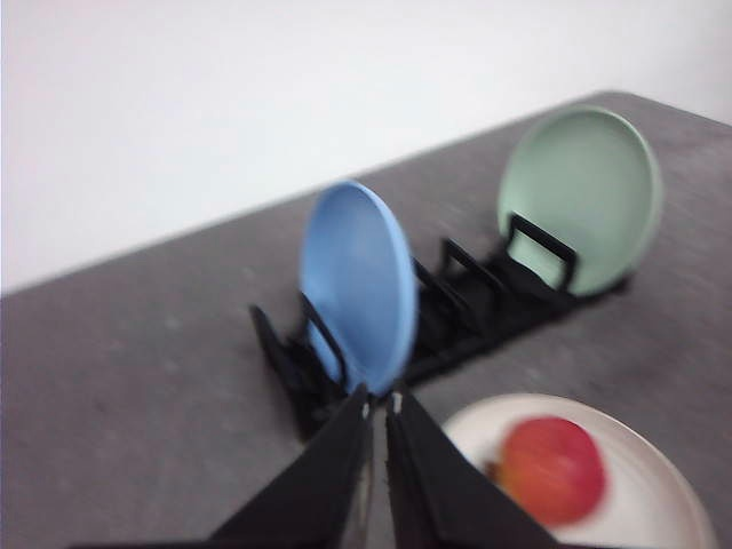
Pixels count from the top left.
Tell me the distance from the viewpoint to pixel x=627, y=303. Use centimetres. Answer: Approximately 58.2 centimetres.
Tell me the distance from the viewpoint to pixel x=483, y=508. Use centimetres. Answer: Approximately 7.6 centimetres.
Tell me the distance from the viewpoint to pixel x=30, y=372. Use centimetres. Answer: Approximately 57.7 centimetres.
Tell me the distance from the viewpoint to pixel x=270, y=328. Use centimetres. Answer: Approximately 49.8 centimetres.
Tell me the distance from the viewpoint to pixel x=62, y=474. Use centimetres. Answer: Approximately 47.1 centimetres.
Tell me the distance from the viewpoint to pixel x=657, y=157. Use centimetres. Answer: Approximately 83.5 centimetres.
